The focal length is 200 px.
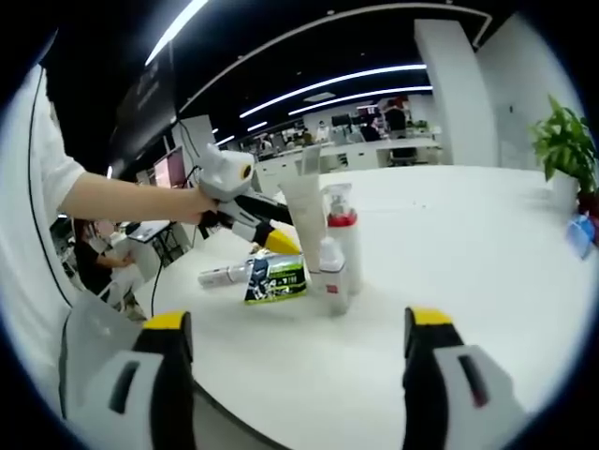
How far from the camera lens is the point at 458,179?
22.88 inches

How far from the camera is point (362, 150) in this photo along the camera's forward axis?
2150 mm

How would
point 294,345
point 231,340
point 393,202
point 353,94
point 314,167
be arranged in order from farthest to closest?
point 353,94
point 314,167
point 393,202
point 231,340
point 294,345

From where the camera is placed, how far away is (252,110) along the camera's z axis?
4.833 meters

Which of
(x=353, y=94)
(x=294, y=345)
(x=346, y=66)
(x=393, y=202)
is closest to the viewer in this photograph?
(x=294, y=345)

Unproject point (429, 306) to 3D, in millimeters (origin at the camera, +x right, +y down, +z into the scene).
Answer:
(183, 115, 211)

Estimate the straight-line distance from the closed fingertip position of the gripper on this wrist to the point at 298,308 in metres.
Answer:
0.179

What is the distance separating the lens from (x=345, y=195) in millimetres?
239

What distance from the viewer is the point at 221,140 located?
5105 mm

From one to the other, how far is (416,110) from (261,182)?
5.082m

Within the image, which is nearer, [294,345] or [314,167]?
[294,345]

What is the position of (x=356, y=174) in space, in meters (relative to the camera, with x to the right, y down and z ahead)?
(0.309, -0.259, 0.985)

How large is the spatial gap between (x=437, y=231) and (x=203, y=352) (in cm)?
50.7

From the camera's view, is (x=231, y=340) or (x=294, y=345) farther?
(x=231, y=340)

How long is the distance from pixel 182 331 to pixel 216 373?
0.656 ft

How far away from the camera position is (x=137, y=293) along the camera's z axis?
0.422m

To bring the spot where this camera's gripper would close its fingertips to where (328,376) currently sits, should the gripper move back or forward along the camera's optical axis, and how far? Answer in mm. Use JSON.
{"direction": "forward", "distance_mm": 44}

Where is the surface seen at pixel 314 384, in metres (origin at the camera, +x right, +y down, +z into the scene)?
(0.019, 0.181, 0.165)

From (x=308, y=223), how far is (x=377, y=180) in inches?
25.95

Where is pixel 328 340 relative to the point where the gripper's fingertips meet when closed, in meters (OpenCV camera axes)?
(0.028, 0.096, 0.093)

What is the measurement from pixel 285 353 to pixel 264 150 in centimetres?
546.4

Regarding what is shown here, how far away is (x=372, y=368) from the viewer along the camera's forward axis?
0.537 ft

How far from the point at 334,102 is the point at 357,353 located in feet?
20.226

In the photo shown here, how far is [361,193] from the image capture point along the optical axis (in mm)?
693

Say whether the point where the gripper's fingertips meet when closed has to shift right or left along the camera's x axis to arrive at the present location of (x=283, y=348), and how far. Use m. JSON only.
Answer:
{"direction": "left", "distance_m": 0.031}

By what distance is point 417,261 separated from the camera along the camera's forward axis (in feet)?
0.985

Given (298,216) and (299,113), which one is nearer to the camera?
(298,216)
